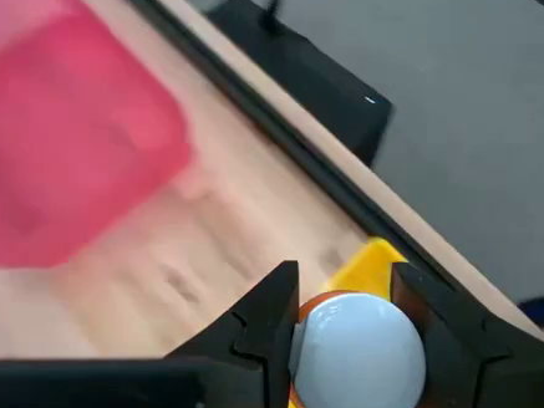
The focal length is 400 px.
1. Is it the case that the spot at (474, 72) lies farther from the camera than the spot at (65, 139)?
yes
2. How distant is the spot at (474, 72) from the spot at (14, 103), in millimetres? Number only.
1410
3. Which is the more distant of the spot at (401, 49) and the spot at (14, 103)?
spot at (401, 49)
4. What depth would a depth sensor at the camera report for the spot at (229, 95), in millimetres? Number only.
395
